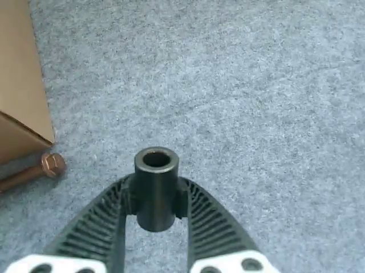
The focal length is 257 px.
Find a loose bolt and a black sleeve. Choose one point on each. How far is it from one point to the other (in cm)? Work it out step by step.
Loose bolt: pixel (50, 165), depth ≈ 18.9 cm
Black sleeve: pixel (155, 194), depth ≈ 10.9 cm
Offset across the image ≈ 8.6 cm
Depth offset = 18.9 - 10.9 = 8.0 cm
Straight-line distance = √(offset across the image² + depth offset²) = √(8.6² + 8.0²) = 11.7 cm
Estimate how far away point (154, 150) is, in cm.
11.6
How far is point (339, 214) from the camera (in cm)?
17.1
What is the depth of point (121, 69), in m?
0.232
